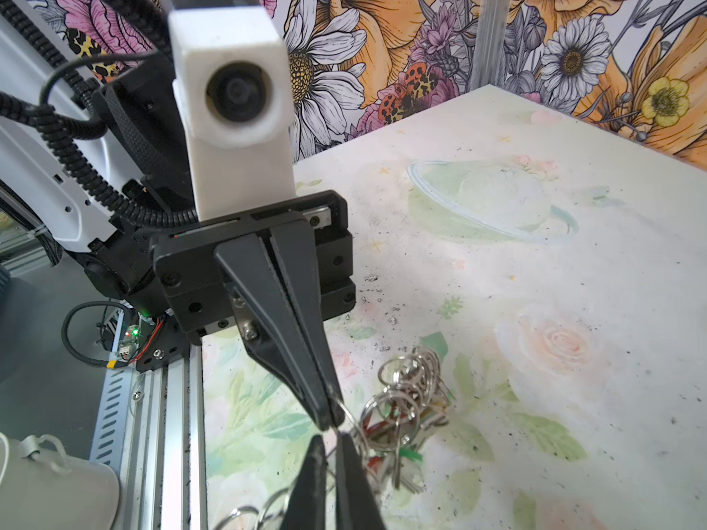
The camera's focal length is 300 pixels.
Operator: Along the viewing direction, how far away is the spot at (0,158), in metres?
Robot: 0.236
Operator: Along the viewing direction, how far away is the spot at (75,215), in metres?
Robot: 0.277
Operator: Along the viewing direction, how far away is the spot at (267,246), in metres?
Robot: 0.137
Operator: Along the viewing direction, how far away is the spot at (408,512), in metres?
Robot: 0.241
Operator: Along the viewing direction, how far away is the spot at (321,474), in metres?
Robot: 0.070
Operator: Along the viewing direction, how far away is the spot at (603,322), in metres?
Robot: 0.326
